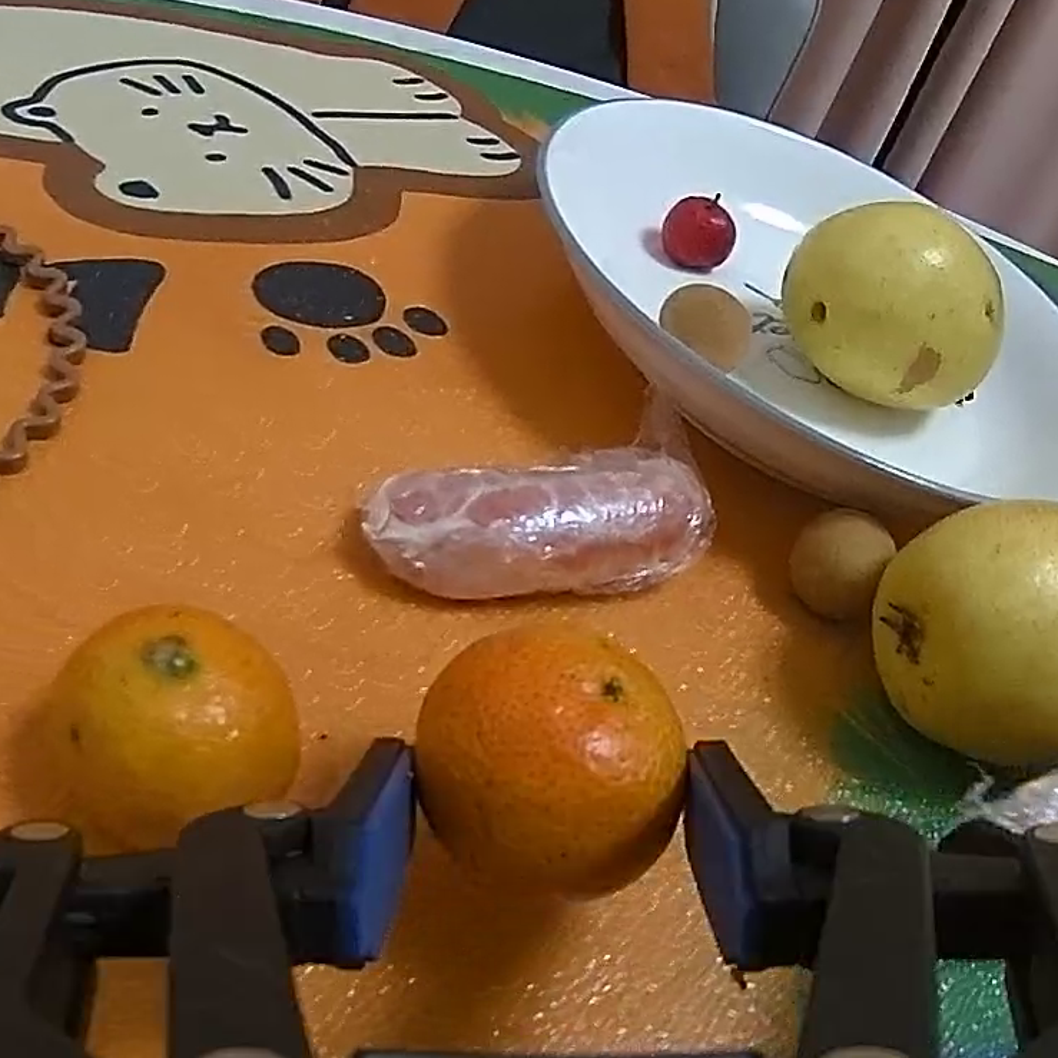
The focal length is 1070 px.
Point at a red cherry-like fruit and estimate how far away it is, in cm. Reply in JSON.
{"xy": [696, 228], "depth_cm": 33.5}
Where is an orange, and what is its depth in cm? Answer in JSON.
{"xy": [550, 758], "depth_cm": 13.4}
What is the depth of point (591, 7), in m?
0.66
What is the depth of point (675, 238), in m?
0.34
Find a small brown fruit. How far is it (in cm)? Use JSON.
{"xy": [839, 543], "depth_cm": 24.5}
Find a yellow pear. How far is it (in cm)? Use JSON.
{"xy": [894, 304], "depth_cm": 28.4}
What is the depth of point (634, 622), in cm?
23.4
